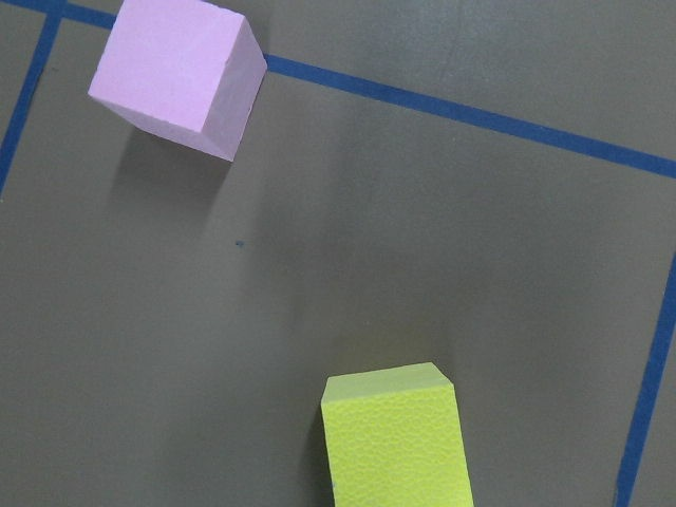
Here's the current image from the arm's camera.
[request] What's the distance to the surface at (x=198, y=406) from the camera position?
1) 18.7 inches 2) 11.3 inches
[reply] 2
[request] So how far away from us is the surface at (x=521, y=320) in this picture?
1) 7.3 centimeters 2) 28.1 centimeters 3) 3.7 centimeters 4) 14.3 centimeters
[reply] 2
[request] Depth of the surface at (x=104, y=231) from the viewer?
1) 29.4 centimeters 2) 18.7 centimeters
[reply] 1
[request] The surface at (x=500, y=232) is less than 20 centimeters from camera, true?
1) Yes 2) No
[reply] 2
